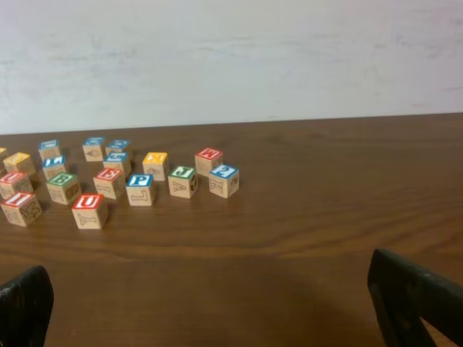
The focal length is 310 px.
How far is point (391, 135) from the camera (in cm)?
53.1
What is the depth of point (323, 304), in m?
0.270
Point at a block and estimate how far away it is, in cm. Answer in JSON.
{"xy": [89, 208], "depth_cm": 36.0}
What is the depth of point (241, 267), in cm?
31.1
